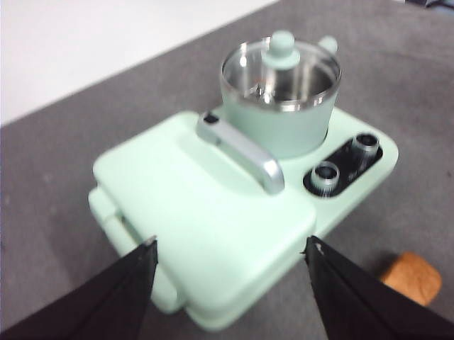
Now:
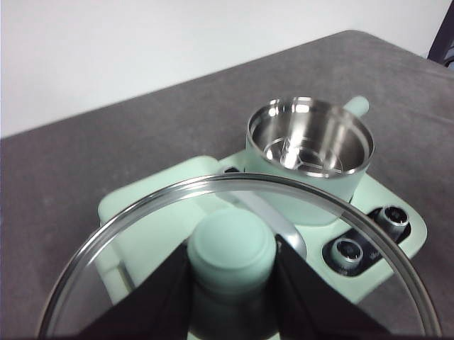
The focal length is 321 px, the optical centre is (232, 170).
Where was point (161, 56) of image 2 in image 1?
[134, 30]
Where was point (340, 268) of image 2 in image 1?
[320, 192]
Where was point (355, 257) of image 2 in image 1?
[332, 178]
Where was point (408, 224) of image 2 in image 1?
[379, 148]
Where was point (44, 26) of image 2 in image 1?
[17, 13]
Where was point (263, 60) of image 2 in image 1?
[237, 23]
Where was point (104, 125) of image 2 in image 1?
[90, 104]
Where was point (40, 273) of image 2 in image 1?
[51, 239]
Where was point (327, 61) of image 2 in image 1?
[299, 15]
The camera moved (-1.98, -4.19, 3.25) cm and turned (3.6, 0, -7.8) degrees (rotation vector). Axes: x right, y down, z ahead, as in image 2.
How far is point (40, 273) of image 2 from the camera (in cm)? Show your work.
In image 1: (51, 239)
Lens distortion: small
With the camera's turn undone = (51, 239) rotated by (-3.6, 0, 7.8) degrees = (39, 235)
Shift in y = 235 − 273 = -38 px
Pixels from centre = 235 − 170 = 65 px
Depth = (focal length × move down − pixels from centre × move ahead) ÷ shift = (321 × (-4.19) − 65 × 3.25) ÷ (-38) = (-1344.99 − 211.25) ÷ (-38) = -1556.24 ÷ (-38) = 41.0 cm
